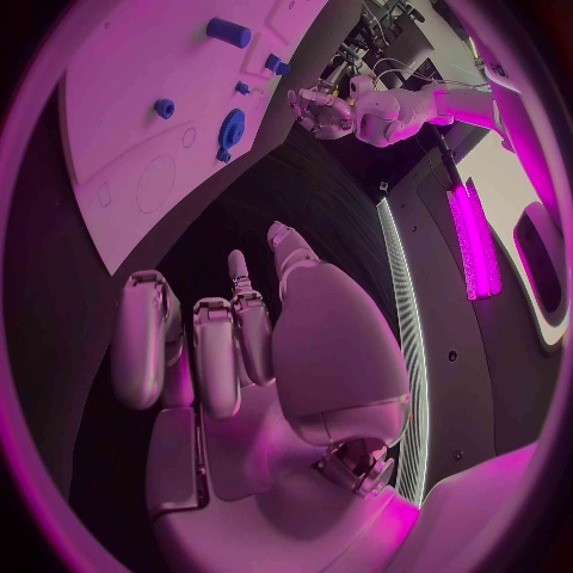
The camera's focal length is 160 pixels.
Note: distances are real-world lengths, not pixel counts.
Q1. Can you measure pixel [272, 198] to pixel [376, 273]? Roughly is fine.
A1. 1.7 m

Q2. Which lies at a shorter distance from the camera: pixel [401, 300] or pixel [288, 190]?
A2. Pixel [288, 190]

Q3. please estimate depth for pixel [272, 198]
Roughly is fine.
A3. 1.3 m

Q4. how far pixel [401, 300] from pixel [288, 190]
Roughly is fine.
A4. 2.1 m

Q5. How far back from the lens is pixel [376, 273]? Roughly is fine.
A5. 2.1 m

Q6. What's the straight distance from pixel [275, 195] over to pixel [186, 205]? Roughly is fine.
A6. 1.2 m

